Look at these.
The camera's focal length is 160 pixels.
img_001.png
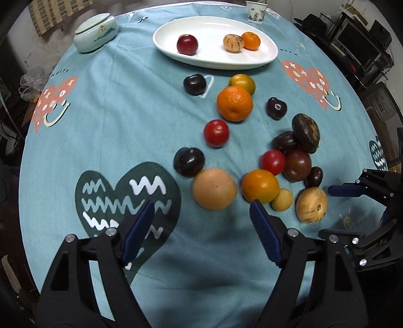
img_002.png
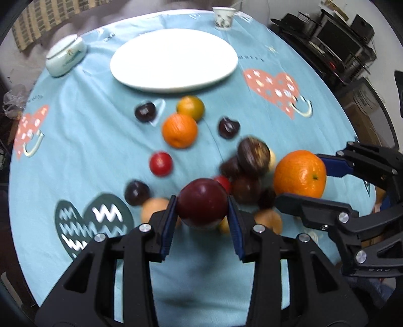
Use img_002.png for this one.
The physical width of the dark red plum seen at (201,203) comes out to 3.6 cm.
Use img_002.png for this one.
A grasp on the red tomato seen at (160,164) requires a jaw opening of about 2.8 cm.
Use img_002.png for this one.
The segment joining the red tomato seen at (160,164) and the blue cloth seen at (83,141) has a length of 14.5 cm.
